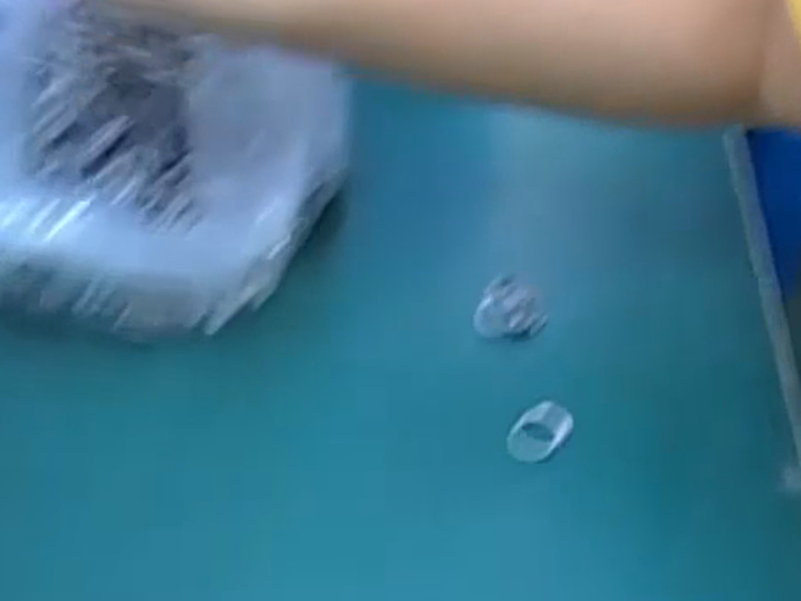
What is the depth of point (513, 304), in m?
0.459
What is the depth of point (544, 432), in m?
0.421
